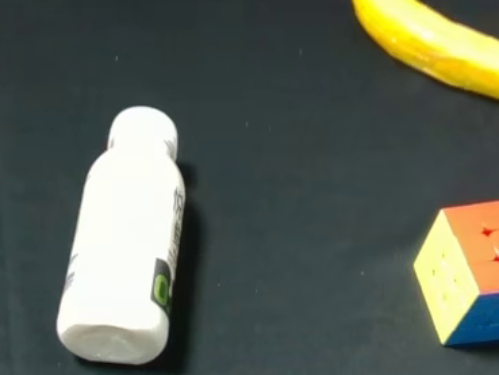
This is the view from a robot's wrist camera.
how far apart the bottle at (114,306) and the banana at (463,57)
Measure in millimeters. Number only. 308
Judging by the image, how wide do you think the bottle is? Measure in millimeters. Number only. 55
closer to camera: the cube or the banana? cube
